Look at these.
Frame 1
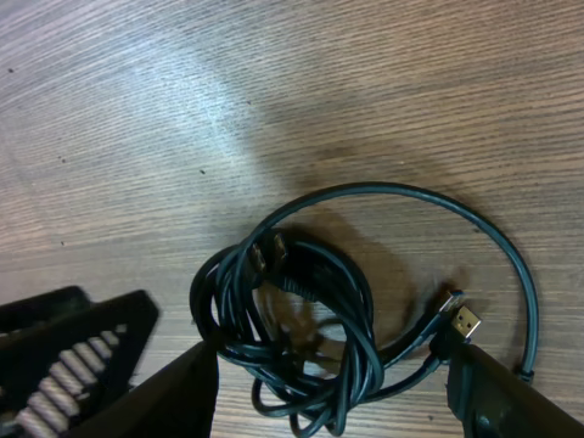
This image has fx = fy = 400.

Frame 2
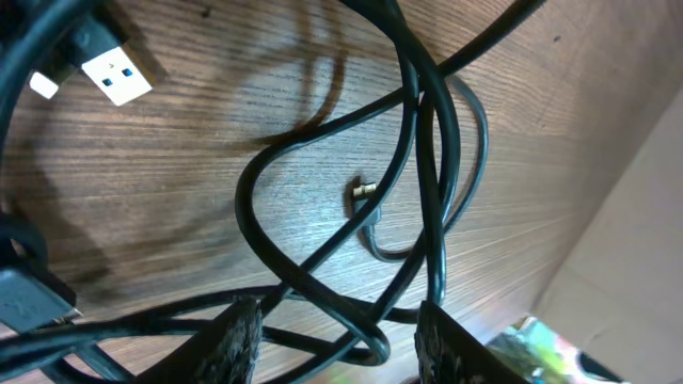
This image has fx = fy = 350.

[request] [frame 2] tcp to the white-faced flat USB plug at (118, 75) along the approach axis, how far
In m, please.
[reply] 0.027 m or so.
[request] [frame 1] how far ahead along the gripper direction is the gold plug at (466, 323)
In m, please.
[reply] About 0.093 m.
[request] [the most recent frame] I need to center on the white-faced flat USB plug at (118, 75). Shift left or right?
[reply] I'd say left.
